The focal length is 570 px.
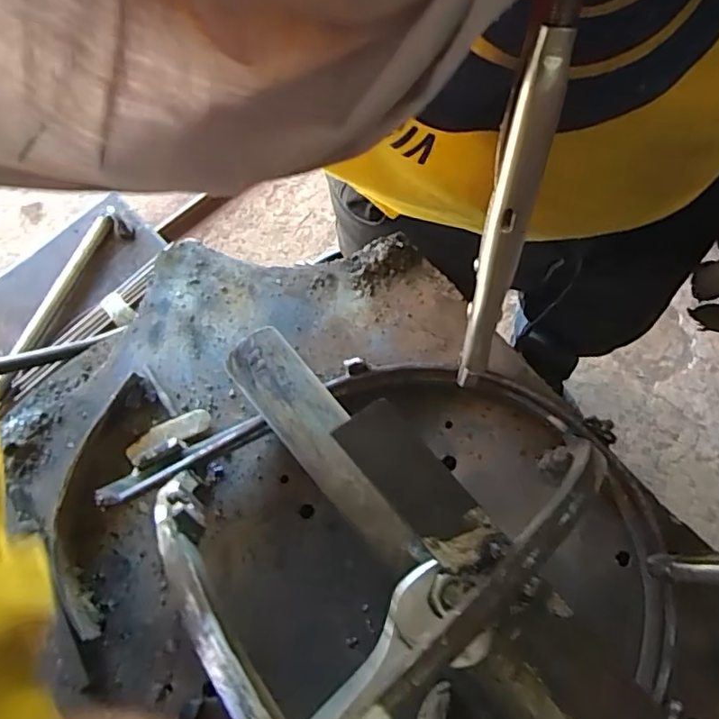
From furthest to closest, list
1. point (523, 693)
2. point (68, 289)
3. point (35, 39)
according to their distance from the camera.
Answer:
point (68, 289)
point (523, 693)
point (35, 39)

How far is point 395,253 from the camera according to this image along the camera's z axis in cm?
33.2

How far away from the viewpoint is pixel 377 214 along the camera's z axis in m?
0.442

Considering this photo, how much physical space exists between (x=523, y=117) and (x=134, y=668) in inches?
11.89

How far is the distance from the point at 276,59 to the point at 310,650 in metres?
0.257

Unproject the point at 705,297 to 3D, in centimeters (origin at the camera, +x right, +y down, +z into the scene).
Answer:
(28.7, -5.1, 47.5)

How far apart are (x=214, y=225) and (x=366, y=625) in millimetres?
1138

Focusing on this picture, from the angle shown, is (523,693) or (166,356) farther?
(166,356)

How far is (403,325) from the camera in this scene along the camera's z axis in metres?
0.326

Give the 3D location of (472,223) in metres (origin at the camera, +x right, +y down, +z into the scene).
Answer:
(0.063, -0.075, 0.317)

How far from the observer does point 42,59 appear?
15.0cm

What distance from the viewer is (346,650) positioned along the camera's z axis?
0.923ft

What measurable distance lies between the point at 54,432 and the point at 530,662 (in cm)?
26.6

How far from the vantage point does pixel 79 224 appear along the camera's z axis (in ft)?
2.316

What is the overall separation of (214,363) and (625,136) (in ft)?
0.782

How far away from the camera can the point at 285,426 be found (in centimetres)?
26.9

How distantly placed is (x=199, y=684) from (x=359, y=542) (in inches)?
4.04

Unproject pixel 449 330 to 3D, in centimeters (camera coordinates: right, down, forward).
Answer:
(5.1, -1.7, 32.4)

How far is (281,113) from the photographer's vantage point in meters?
0.177

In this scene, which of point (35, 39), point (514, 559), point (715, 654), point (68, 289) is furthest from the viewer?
point (68, 289)

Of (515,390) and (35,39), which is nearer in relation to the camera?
(35,39)

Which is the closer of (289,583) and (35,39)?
(35,39)

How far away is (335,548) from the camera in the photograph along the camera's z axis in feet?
0.973
